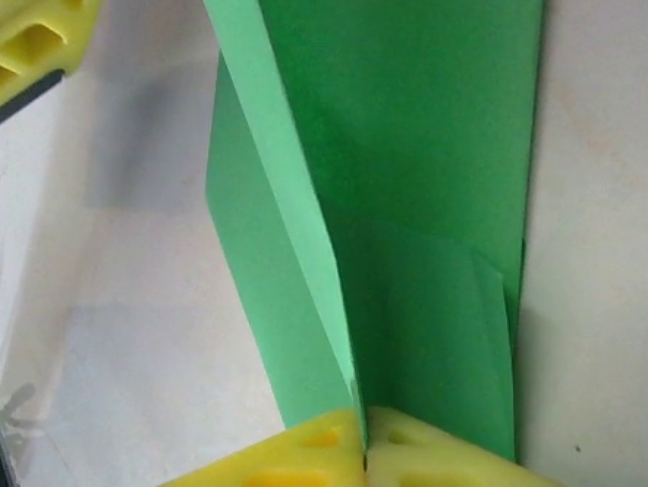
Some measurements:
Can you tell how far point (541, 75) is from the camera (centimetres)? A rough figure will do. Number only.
8
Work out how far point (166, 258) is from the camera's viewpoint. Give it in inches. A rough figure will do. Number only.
7
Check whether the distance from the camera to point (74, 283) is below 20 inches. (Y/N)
Y.
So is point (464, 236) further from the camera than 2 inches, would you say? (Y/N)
Y.
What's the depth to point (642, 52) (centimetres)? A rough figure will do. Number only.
7
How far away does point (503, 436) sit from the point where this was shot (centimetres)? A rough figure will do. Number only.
8
